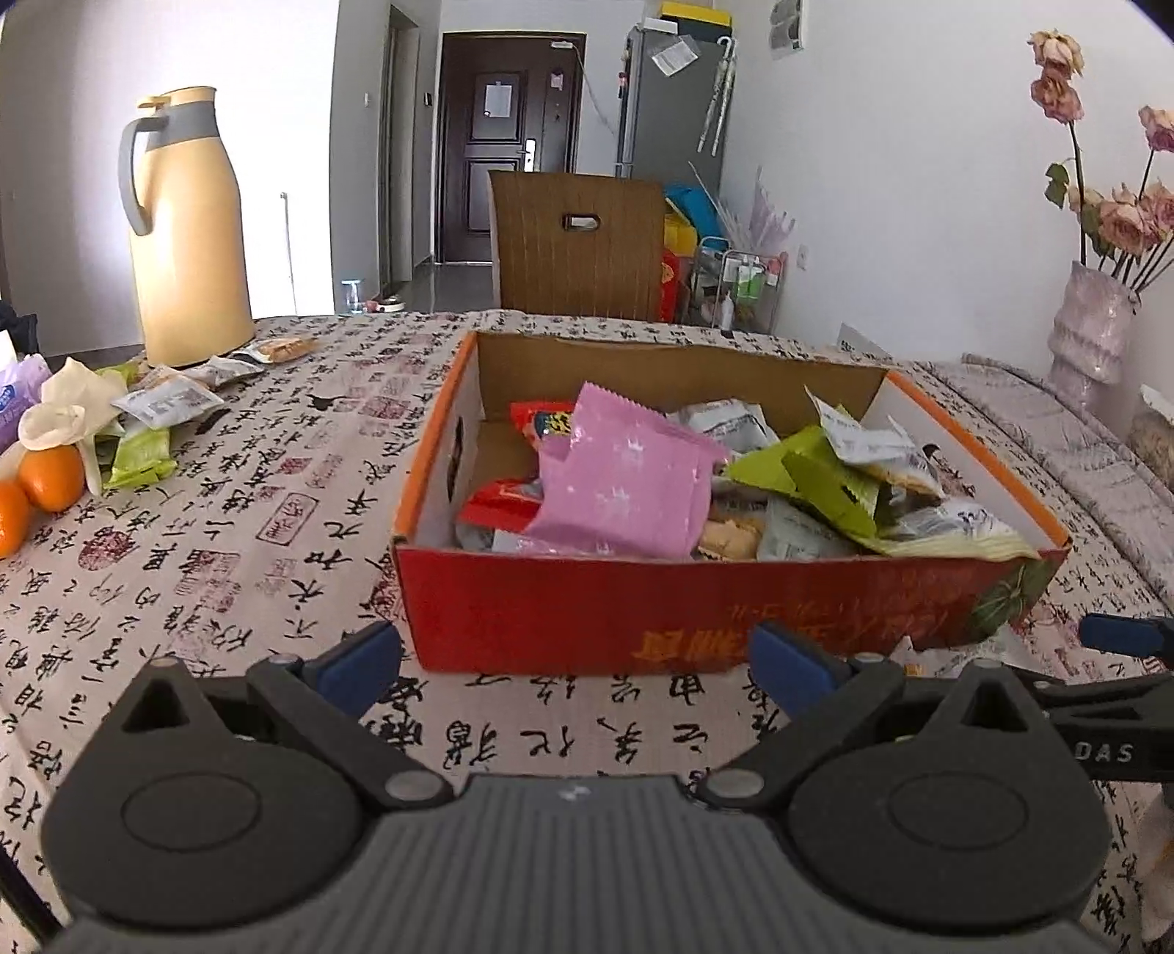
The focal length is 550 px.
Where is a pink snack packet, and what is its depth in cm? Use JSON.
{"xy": [629, 488], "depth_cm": 21.7}
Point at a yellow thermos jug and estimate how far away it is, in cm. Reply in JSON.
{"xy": [181, 200], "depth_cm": 38.9}
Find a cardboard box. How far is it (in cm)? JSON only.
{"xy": [478, 610], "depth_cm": 19.0}
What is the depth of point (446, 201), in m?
4.065
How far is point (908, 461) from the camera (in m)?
0.241
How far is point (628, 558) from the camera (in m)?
0.177
